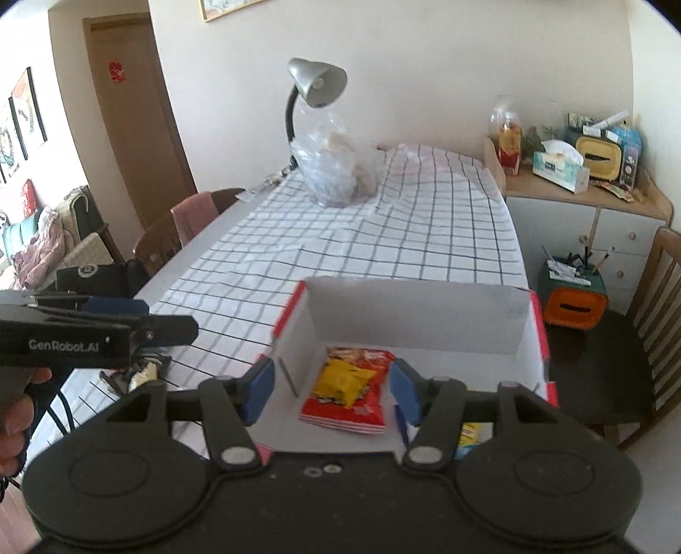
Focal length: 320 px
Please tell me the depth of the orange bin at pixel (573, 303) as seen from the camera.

65.0 cm

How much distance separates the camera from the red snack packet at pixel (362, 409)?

32.7 cm

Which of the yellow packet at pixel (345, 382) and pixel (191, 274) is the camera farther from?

pixel (191, 274)

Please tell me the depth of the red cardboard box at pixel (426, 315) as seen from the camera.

37.4 cm

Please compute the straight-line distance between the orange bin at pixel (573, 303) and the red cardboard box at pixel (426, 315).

57.5 cm

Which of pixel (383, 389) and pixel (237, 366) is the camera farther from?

pixel (237, 366)

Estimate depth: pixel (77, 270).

77.3 cm

